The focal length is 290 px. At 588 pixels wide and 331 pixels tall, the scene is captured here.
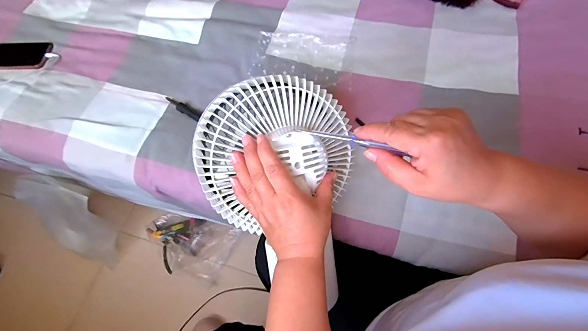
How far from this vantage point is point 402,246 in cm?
45.8

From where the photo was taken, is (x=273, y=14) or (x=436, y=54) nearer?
(x=436, y=54)

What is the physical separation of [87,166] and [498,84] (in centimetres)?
80.2

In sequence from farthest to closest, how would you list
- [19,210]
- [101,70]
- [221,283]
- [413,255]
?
[19,210] > [221,283] > [101,70] > [413,255]

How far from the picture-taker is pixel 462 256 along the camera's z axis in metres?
0.434

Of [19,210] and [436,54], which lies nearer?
[436,54]

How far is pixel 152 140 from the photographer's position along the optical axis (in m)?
0.579

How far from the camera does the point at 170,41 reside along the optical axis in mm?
686

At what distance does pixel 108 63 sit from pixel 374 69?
0.593m

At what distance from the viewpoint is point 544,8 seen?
1.937ft

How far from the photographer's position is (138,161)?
0.564 m

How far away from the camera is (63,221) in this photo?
0.835 m

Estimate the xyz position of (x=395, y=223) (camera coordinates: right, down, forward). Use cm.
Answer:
(16.1, 9.1, 45.7)

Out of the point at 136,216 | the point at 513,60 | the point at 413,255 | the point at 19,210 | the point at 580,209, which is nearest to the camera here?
the point at 580,209

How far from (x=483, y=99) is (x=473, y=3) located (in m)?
0.267

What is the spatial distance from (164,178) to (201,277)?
42.8 cm

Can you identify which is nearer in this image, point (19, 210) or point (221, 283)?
point (221, 283)

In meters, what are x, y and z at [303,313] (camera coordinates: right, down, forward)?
(0.010, 0.145, 0.289)

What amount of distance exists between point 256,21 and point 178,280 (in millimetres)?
719

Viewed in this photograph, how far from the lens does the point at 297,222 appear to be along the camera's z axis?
322 millimetres

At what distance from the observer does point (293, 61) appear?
0.608 m

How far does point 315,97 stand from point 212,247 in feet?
2.185

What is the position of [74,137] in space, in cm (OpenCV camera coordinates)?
(-42.8, -5.6, 59.8)
